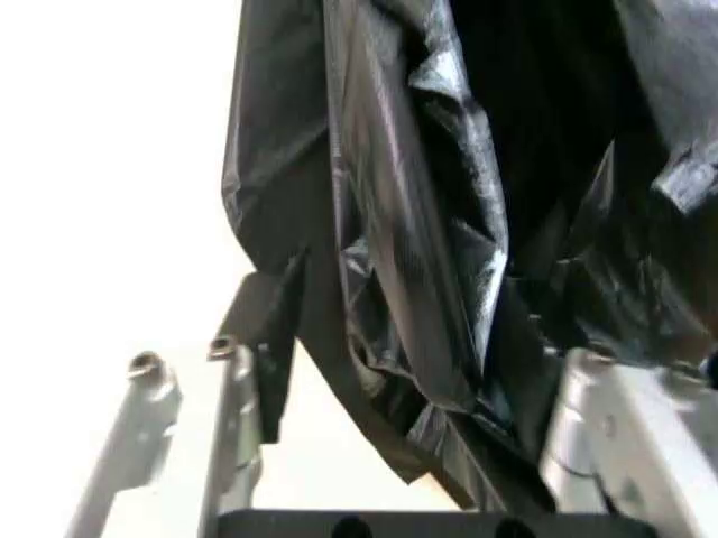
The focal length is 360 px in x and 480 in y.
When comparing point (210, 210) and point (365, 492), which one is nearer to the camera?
point (210, 210)

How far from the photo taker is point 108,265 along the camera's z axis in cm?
21.8

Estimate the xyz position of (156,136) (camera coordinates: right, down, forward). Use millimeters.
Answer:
(-112, -57, 202)

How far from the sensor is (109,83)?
0.190 meters

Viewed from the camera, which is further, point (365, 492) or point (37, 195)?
point (365, 492)

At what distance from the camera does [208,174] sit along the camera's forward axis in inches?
8.45

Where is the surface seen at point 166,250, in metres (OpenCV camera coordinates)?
(-0.117, -0.009, 0.223)

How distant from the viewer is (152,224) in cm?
21.6

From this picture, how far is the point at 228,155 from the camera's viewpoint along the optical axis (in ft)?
0.638

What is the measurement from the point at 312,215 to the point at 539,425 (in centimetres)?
14.3

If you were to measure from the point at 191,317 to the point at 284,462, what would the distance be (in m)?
0.119

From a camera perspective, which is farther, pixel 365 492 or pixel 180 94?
pixel 365 492

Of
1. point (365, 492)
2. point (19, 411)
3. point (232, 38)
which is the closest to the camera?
point (232, 38)

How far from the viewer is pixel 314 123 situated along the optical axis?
19.3 cm

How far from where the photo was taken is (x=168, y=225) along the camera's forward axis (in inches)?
8.59

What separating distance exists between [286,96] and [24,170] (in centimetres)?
14.6

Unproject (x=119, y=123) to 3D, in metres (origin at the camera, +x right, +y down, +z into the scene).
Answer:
(-0.130, -0.060, 0.197)

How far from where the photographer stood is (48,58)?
18.2cm

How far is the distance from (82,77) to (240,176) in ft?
0.290

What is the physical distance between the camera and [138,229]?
8.47 inches

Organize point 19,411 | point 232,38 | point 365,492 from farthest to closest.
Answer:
point 365,492 → point 19,411 → point 232,38

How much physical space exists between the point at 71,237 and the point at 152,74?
8.7cm

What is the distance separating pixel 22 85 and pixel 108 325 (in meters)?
0.107
